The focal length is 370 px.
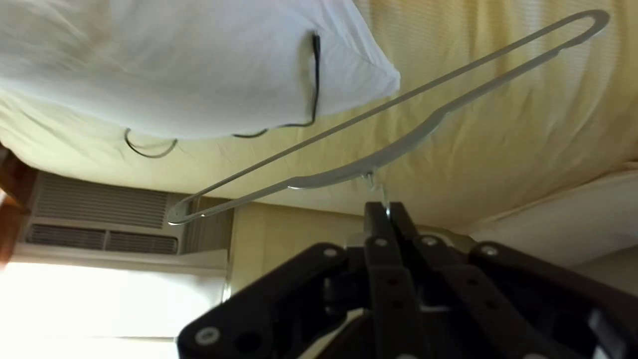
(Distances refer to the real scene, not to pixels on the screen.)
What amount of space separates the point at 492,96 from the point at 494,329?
2.452ft

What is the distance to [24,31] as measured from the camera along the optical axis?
356 mm

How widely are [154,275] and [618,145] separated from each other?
141.3 centimetres

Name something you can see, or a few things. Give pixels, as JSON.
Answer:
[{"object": "thin black cord", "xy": [316, 79]}]

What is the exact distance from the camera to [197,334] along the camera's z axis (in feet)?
0.279

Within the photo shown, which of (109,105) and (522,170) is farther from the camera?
(522,170)

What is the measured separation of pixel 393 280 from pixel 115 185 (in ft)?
4.163

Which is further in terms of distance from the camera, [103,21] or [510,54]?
[510,54]

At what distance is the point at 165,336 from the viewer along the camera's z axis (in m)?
1.266

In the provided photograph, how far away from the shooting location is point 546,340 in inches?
2.92

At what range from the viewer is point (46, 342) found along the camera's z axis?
1135 millimetres

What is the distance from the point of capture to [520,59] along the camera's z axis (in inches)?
24.41

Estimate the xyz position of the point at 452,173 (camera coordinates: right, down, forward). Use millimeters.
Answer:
(373, -24, 1047)

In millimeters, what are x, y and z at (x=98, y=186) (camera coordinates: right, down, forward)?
(-733, 13, 1203)

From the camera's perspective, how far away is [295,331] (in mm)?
105

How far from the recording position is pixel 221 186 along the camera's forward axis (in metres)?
1.201

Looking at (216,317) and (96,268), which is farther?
(96,268)

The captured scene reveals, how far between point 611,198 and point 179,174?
128.6 cm
